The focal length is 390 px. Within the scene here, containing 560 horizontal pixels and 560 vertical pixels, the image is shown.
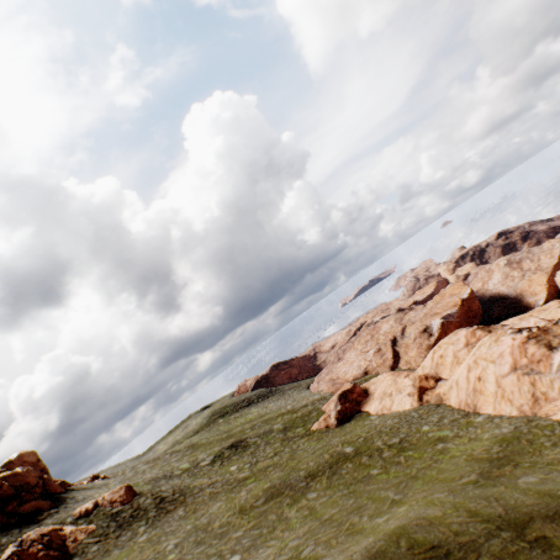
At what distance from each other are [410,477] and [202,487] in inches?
880

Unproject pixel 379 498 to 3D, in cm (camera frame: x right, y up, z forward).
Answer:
(620, -1358, 2398)

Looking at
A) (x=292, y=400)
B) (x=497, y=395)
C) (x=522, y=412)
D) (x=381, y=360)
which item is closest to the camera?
(x=522, y=412)

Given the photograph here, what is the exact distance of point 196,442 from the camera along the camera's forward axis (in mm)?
65343

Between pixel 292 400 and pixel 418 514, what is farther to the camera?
pixel 292 400

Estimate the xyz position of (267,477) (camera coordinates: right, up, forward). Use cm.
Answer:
(-107, -1836, 3636)

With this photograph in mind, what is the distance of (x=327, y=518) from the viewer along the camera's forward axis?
945 inches

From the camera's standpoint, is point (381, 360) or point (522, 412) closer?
point (522, 412)

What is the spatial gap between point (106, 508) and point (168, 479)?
7.26m

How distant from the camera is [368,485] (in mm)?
27456

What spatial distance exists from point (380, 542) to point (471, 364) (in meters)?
25.0

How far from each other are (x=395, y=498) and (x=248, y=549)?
31.1 ft

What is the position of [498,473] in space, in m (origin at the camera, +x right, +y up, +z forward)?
(12.12, -10.70, 21.10)

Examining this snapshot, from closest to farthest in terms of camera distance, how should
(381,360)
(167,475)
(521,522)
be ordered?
(521,522), (167,475), (381,360)

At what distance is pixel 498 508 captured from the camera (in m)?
16.5

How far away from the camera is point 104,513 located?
36.7 metres

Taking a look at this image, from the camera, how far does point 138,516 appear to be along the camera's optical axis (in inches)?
1412

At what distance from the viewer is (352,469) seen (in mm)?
31213

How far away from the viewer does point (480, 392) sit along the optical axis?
34.4 metres

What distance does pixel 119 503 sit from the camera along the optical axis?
3773 cm

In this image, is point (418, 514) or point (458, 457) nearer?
point (418, 514)

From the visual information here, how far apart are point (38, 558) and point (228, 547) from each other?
1703 centimetres

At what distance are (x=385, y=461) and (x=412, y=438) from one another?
415 centimetres
